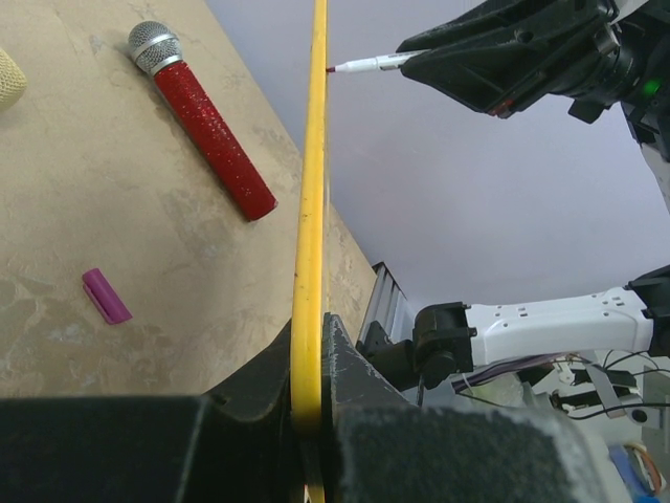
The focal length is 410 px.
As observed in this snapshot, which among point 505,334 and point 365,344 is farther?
point 365,344

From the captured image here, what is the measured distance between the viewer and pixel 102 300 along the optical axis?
0.901 ft

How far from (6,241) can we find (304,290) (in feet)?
0.826

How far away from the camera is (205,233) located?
0.407 meters

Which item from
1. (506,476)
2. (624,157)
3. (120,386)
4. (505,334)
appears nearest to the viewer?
(506,476)

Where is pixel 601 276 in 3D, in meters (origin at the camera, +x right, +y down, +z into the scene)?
(0.477, 0.039, 0.743)

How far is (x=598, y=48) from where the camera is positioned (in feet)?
0.865

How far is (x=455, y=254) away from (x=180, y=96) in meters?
0.550

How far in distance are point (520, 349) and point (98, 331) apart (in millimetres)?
436

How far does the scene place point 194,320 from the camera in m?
0.346

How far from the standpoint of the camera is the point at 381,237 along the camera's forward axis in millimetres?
792

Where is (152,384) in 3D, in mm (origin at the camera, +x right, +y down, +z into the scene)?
(-134, 91, 286)

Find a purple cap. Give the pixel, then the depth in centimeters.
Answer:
[107,296], 27.6 centimeters

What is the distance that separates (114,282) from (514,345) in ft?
1.391

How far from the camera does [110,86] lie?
38.1 centimetres

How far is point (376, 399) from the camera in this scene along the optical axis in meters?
0.075

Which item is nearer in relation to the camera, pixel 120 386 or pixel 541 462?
pixel 541 462

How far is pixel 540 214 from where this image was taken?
0.716 meters
